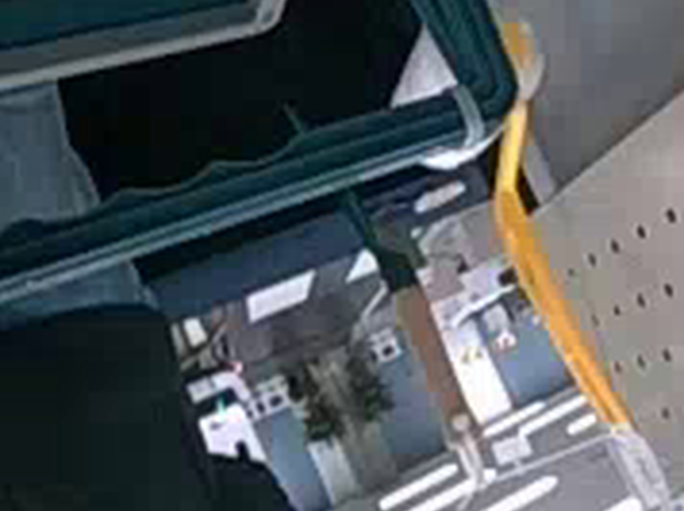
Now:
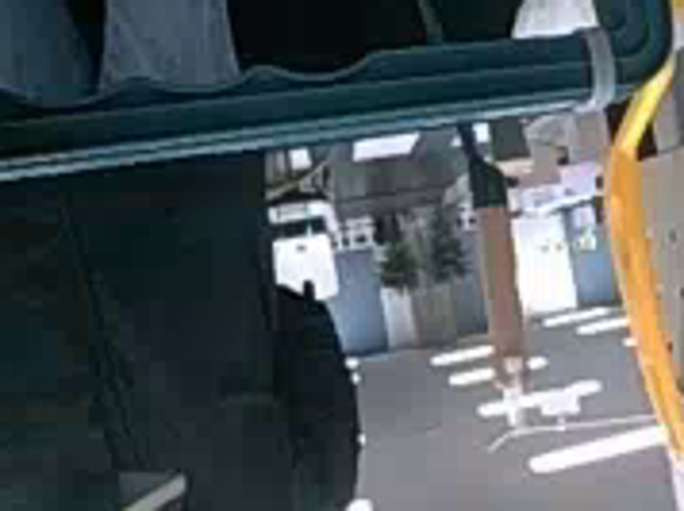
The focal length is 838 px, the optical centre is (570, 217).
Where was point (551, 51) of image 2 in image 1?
[426, 110]
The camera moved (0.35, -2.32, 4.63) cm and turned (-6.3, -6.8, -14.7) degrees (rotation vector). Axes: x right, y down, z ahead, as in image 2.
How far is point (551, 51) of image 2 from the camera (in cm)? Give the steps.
Same point in image 1: (426, 110)
Lens distortion: small
With the camera's turn undone = (426, 110) rotated by (6.3, 6.8, 14.7) degrees = (568, -4)
Parallax in y = -4 - 51 = -55 px
Pixels from centre = -4 - 217 = -221 px
Depth = (focal length * move down - pixels from centre * move ahead) / parallax = (838 * (-2.32) - (-221) * 4.63) / (-55) = (-1944.16 - (-1023.23)) / (-55) = -920.93 / (-55) = 16.7 cm
